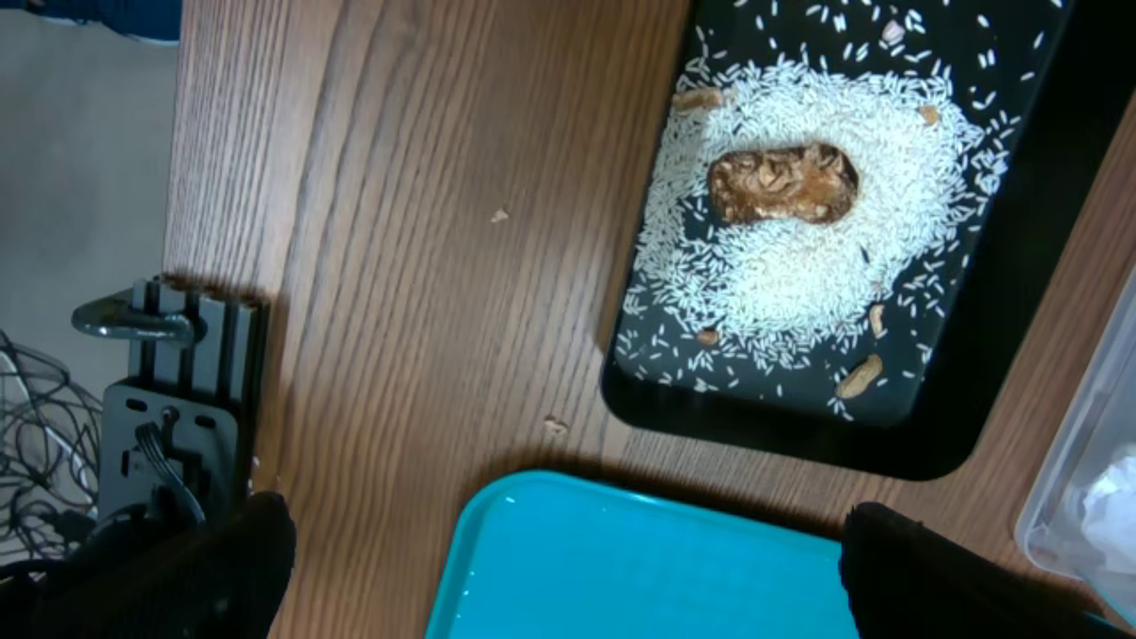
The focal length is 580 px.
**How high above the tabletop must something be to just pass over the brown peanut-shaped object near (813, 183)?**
It reaches 0.020m.

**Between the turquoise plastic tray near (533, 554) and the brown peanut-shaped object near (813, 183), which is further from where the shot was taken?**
The turquoise plastic tray is farther.

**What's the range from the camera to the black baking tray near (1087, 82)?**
It's roughly 0.256m from the lens.

